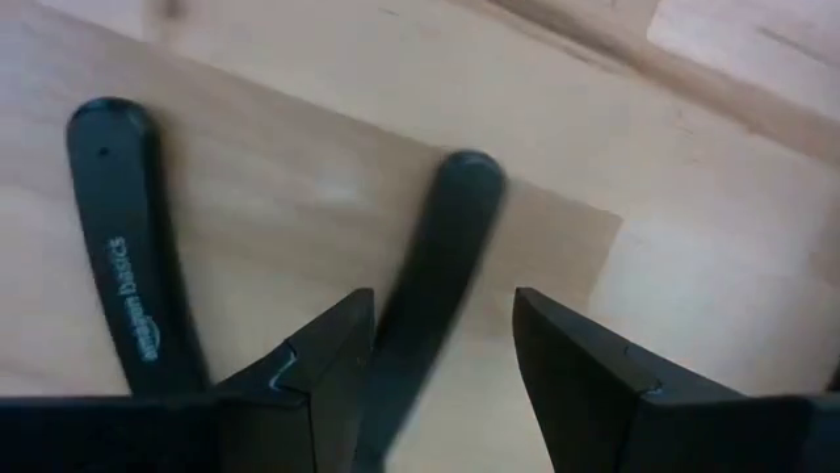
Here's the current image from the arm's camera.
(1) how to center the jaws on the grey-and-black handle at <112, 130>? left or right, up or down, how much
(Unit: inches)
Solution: left: 3.2, up: 1.7
